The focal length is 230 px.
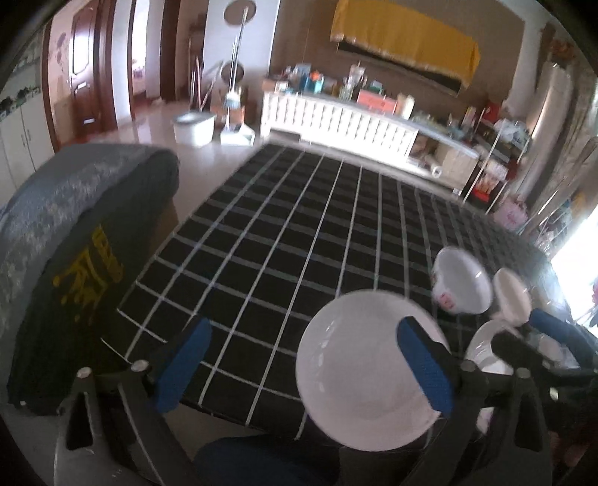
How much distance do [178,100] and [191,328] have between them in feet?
12.200

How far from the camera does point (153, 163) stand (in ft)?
1.578

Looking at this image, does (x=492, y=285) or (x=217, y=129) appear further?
(x=217, y=129)

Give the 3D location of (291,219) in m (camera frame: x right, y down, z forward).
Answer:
(-0.018, -0.051, 0.372)

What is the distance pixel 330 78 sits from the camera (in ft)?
4.907

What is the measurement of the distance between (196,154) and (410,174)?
1610mm

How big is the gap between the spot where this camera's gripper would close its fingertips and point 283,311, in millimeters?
139

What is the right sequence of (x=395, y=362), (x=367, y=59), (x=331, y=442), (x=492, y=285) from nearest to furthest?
1. (x=331, y=442)
2. (x=395, y=362)
3. (x=492, y=285)
4. (x=367, y=59)

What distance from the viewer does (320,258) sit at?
0.327 metres

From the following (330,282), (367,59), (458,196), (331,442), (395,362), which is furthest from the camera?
(458,196)

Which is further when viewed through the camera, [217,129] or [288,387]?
[217,129]

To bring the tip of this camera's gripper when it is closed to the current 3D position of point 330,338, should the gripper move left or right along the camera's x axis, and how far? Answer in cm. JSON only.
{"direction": "right", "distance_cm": 2.8}

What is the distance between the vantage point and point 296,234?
35.0 centimetres

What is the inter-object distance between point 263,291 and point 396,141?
164.4cm

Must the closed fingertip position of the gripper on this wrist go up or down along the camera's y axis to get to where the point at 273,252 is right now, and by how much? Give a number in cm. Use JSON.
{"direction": "up", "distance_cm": 3.2}

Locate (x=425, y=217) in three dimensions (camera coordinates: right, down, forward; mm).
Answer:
(272, -75, 454)

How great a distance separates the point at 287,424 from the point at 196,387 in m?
0.098

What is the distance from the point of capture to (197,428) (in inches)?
18.82

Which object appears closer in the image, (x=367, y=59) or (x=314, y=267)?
(x=314, y=267)

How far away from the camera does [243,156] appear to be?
138.9cm

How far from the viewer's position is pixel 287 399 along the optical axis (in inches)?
7.68

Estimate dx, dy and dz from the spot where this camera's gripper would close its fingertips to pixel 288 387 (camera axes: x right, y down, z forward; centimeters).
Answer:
(-1.5, 10.5, 7.3)

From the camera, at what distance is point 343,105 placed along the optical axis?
1.329m

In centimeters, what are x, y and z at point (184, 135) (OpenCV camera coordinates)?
(-84.1, -81.2, 131.4)

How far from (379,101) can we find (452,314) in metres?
1.535

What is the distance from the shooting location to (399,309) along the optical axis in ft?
0.806

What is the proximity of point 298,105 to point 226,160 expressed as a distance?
2.185ft
